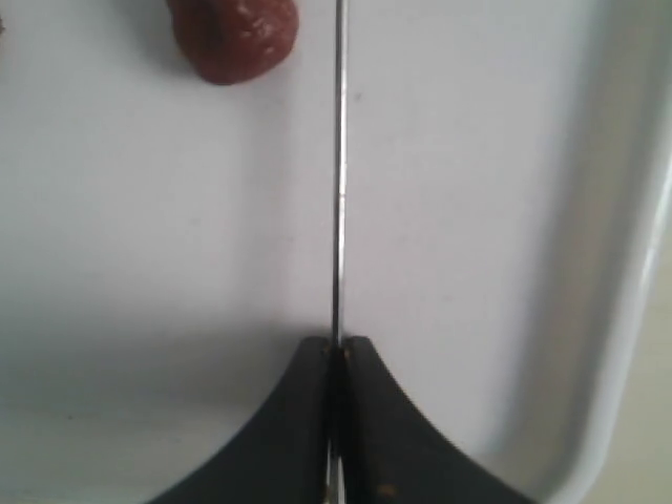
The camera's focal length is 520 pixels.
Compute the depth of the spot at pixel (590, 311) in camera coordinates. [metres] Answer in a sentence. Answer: The spot at pixel (590, 311) sits 0.119 m from the camera.
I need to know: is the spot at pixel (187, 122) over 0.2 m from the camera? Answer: no
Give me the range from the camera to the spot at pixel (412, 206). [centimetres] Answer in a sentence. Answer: From the viewpoint of this photo, the spot at pixel (412, 206) is 11.7 cm away.
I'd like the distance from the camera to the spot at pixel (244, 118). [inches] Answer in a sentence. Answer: From where the picture was taken, the spot at pixel (244, 118) is about 4.5 in away.
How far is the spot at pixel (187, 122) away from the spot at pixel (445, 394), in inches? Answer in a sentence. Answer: The Euclidean distance from the spot at pixel (187, 122) to the spot at pixel (445, 394) measures 3.4 in.
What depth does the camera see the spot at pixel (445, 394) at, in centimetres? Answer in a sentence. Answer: From where the picture was taken, the spot at pixel (445, 394) is about 12.5 cm away.
